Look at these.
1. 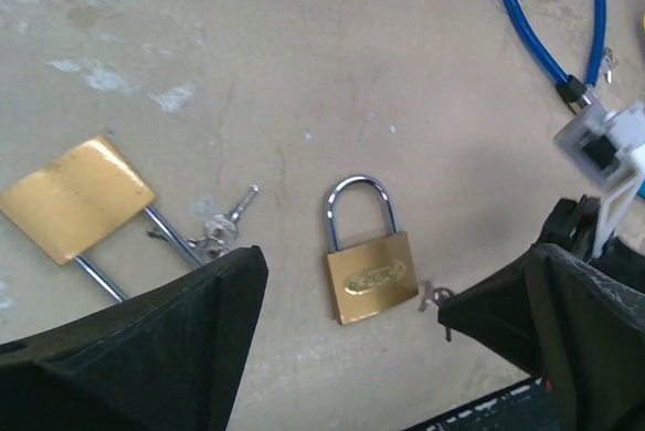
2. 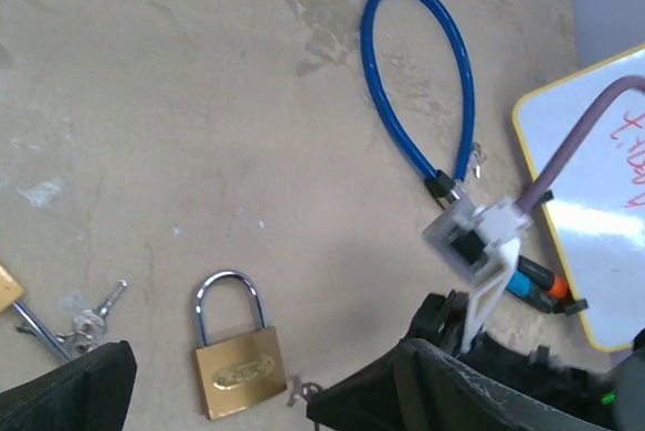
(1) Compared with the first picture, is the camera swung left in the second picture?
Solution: no
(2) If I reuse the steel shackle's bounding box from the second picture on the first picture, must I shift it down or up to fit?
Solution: up
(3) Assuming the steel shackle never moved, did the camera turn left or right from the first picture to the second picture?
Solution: right
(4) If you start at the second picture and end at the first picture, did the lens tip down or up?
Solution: down
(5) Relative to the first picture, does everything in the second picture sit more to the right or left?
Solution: left
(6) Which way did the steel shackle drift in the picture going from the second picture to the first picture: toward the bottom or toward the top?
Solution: toward the top
